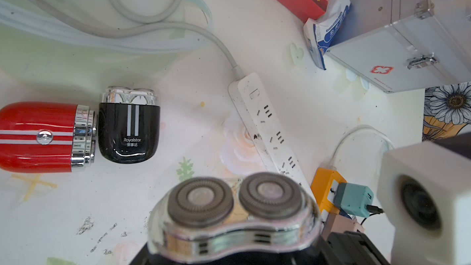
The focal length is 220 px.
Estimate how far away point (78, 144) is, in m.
0.193
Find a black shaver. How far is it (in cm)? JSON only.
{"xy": [129, 107], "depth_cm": 21.4}
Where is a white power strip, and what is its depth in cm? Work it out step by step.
Location: (247, 91)
Opposite edges: (255, 146), (283, 133)
Span in pixels = sqrt((283 - 255)**2 + (146 - 133)**2) = 31 px
True span ~ 4.4 cm
Depth = focal length * true span / span in pixels = 220 * 4.4 / 31 = 31.2 cm
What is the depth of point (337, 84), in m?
0.442
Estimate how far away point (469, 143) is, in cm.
8.2
